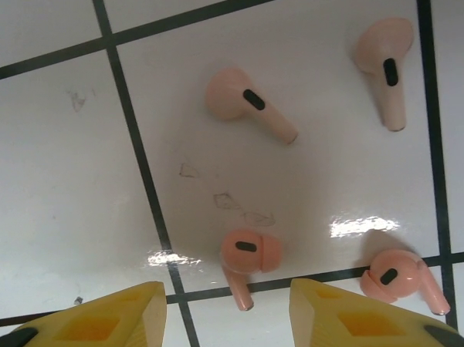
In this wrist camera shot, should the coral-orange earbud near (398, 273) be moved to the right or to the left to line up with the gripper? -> left
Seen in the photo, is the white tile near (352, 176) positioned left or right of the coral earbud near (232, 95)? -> right
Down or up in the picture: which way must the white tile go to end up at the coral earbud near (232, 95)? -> up
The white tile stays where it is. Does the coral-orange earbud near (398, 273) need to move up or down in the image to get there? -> up
